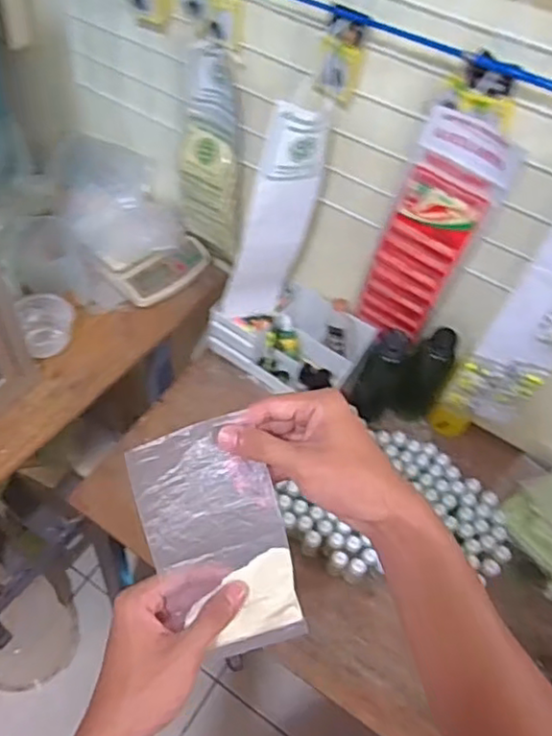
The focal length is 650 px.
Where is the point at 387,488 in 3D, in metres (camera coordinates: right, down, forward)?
(0.074, 0.082, 0.450)

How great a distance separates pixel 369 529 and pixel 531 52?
50.5 centimetres

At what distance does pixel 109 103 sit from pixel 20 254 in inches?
11.41

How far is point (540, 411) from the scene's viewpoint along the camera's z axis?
981 mm

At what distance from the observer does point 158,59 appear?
2.990 ft

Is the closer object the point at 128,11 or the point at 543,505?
the point at 128,11

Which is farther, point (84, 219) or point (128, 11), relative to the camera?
point (84, 219)

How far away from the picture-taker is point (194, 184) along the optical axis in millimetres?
986

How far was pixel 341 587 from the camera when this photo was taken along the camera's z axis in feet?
2.920

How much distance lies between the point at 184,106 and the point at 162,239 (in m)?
0.219

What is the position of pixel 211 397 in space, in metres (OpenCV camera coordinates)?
(-0.108, 0.048, 1.051)

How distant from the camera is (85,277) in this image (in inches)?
39.44

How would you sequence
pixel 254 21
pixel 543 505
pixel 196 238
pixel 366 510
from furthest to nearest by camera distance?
pixel 196 238 → pixel 543 505 → pixel 254 21 → pixel 366 510

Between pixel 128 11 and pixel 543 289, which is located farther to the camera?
pixel 128 11

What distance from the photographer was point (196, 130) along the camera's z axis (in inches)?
36.62

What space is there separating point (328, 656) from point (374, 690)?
0.067 meters

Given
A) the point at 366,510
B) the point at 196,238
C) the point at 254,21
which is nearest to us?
the point at 366,510

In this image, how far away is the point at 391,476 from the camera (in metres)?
0.460

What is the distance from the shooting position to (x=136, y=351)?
101.5 cm

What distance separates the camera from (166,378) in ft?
3.783

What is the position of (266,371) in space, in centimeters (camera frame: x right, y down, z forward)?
(-1.9, 0.6, 105.9)

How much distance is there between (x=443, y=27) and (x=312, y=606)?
2.367 ft

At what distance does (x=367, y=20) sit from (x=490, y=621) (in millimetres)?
607
